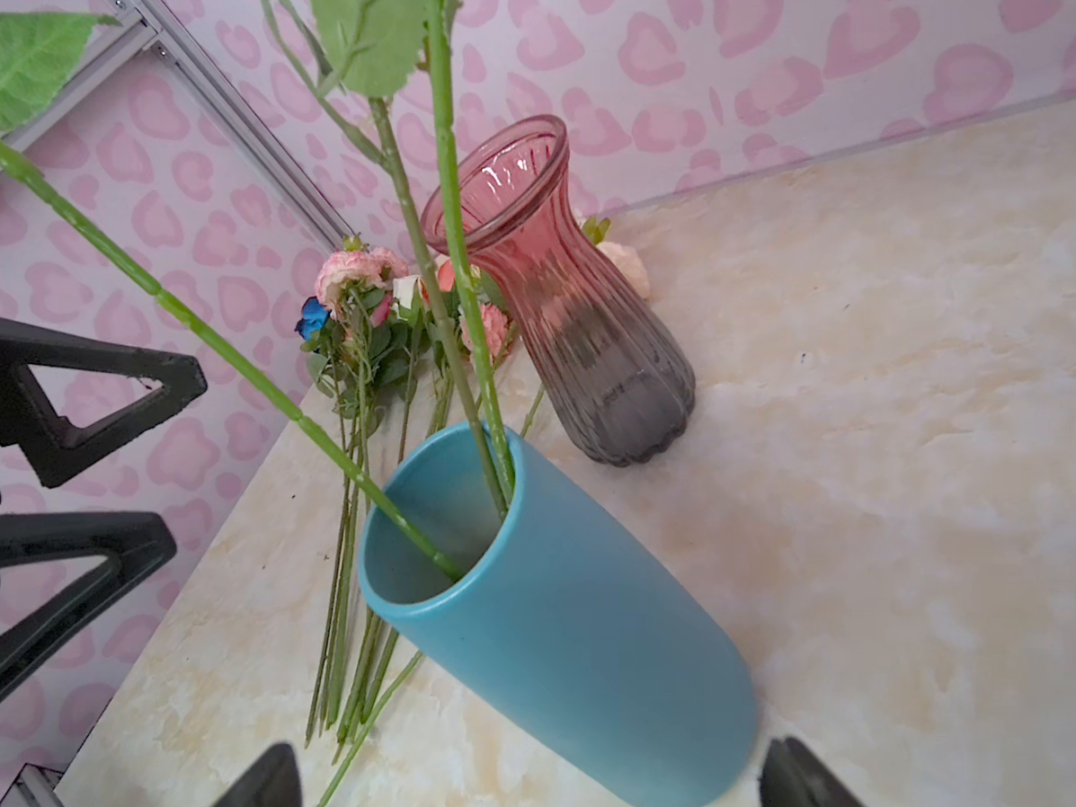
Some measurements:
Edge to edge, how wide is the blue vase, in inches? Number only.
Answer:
3.0
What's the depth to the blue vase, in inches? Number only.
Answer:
7.9
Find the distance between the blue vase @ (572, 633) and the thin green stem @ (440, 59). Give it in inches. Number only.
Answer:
6.3
